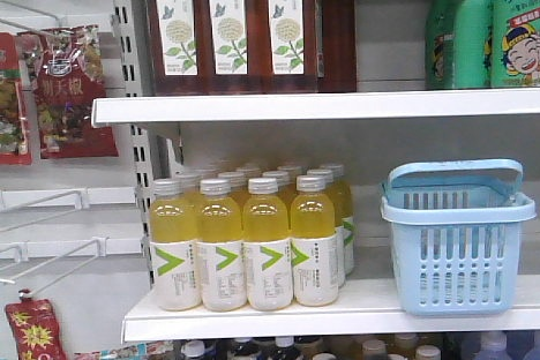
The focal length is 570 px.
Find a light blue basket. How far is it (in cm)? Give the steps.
Location: (455, 216)
Edges: (391, 239), (520, 235)
Apparent size = √((520 - 391)² + (239 - 235)²) = 129 px
Physical size ≈ 16.5 cm
Distance = focal length · physical size / apparent size = 570 · 16.5 / 129 = 72.9 cm
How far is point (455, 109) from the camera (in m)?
0.717
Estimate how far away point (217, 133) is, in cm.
107.3
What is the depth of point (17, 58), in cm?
96.8
